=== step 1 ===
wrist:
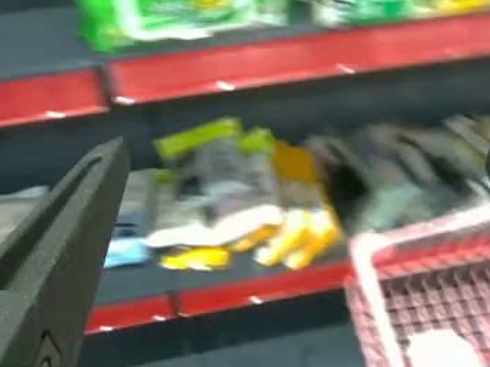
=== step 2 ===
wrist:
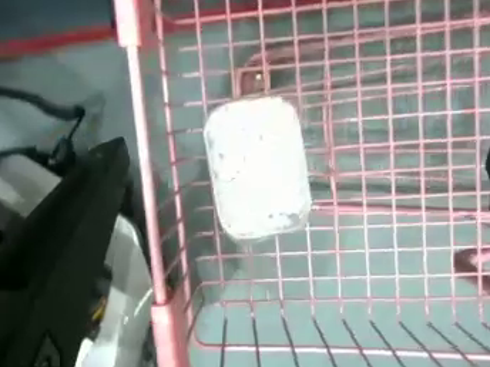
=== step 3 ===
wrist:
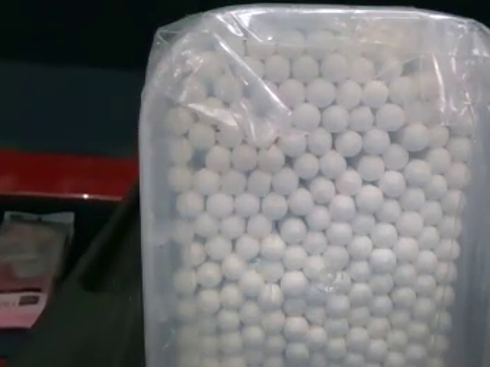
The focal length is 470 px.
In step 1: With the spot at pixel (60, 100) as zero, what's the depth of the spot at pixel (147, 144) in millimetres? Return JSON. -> {"answer_mm": 445}
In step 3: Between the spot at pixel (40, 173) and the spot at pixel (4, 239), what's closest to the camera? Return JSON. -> {"answer": "spot at pixel (40, 173)"}
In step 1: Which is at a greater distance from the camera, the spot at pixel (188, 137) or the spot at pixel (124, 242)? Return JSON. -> {"answer": "spot at pixel (188, 137)"}
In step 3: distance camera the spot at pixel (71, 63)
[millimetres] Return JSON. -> {"answer_mm": 524}
